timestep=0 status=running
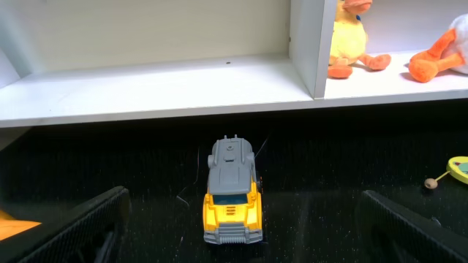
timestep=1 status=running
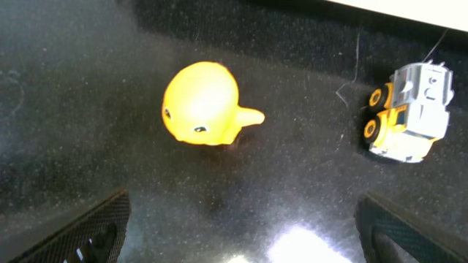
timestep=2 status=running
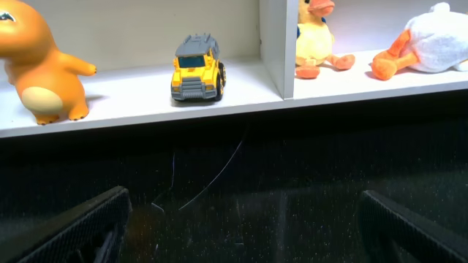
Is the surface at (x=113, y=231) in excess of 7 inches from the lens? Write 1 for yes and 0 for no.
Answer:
0
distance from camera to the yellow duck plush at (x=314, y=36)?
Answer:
13.4 inches.
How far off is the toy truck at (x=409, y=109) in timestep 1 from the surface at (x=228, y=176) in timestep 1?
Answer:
8.3 inches.
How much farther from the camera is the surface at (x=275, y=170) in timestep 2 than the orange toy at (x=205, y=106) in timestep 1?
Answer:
5.9 inches.
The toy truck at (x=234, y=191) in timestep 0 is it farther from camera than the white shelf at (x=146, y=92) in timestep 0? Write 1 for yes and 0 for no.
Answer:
0
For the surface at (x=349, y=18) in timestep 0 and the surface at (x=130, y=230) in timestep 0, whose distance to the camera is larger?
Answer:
The surface at (x=349, y=18) in timestep 0.
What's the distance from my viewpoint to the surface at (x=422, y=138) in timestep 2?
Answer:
14.2 inches.
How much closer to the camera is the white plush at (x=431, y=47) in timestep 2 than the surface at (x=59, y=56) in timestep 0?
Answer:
6.9 inches.
